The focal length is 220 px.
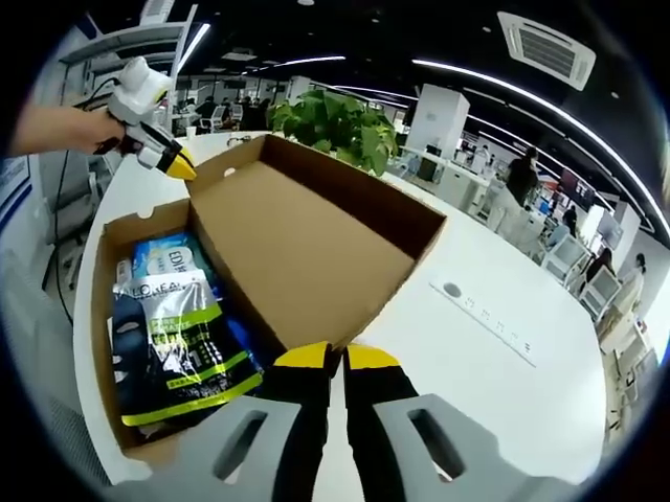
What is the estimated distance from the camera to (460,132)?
4398 millimetres

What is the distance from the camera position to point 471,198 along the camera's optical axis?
2740mm

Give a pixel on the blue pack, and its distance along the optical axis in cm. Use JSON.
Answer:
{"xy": [168, 256], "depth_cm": 23.7}

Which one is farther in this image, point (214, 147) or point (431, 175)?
point (431, 175)

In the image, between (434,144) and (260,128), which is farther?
(434,144)

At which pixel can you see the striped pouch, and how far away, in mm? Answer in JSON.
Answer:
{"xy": [173, 351], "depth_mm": 125}

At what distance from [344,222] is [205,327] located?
174 mm

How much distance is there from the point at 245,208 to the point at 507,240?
2797 mm

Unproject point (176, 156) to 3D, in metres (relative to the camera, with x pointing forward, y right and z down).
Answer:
(0.223, -0.217, -0.124)

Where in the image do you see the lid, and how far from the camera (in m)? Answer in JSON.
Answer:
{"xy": [304, 245], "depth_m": 0.214}

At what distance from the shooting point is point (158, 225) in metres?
0.249

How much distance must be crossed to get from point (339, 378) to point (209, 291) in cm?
16.6

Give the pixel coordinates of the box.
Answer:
(105, 345)

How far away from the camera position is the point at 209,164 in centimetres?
27.3

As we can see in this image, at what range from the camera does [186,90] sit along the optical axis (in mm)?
3531

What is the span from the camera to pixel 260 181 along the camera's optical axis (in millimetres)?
290

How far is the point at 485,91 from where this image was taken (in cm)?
301.6

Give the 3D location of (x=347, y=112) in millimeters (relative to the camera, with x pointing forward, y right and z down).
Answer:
(454, 26, -320)

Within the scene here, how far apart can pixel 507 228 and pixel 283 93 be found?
6.427 metres

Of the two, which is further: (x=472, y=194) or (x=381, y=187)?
(x=472, y=194)

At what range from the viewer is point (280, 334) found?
0.489ft
